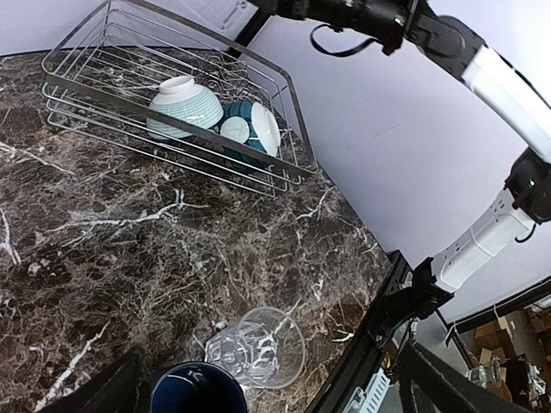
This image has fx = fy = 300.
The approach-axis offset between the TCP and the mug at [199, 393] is 9.5 cm.
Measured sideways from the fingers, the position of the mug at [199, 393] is 7.4 cm left.
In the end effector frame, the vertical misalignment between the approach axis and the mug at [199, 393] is 19.4 cm down.
